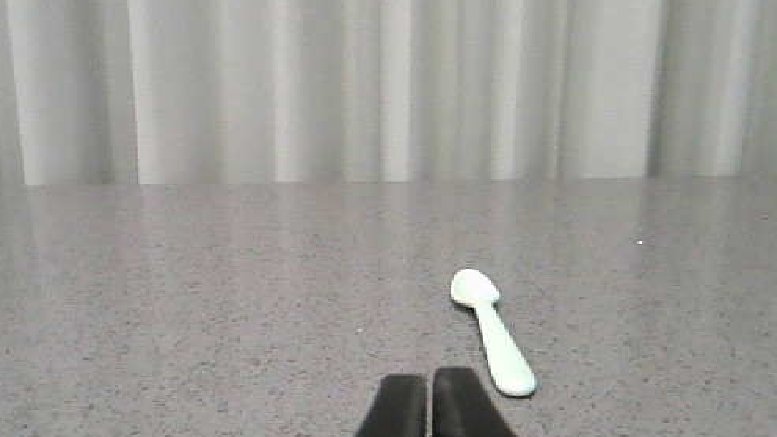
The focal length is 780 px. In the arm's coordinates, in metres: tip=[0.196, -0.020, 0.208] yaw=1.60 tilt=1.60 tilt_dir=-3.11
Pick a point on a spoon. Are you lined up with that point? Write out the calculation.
Spoon: pixel (474, 290)
Going straight down, the gripper lands: below the image
Offset right in the image ≈ 0.044 m
Offset up in the image ≈ 0.366 m
Image right, in the arm's axes = (cos(yaw), sin(yaw)) = (cos(1.60), sin(1.60)) = (-0.029, 1.000)
Image up, in the arm's axes = (-sin(yaw), cos(yaw)) = (-1.000, -0.029)
Move = offset right × image right + offset up × image up = 0.044 × (-0.029, 1.000) + 0.366 × (-1.000, -0.029) = (-0.367, 0.033) m
Target = tip + move = (0.196, -0.020) + (-0.367, 0.033) = (-0.171, 0.013) m
Length of the move = √((-0.367)² + 0.033²) = 0.368 m
Lined up (within 0.02 m)? 0.368 ≥ 0.02, so no
